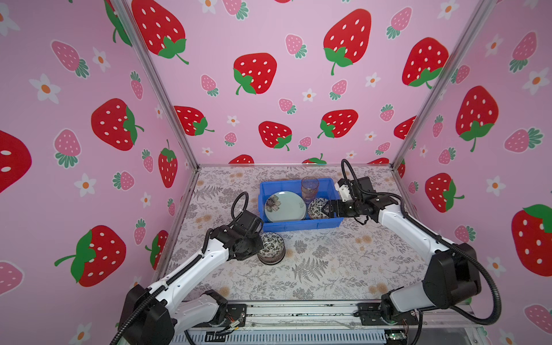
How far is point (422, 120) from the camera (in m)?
1.011
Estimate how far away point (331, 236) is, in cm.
95.7
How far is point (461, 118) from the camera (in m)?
0.809
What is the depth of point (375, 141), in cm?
115.8
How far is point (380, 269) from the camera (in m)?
0.862
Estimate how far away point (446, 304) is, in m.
0.436
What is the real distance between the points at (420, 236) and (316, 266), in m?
0.475
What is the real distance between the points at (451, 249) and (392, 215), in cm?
14.4
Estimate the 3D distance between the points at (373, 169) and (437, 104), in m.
0.427
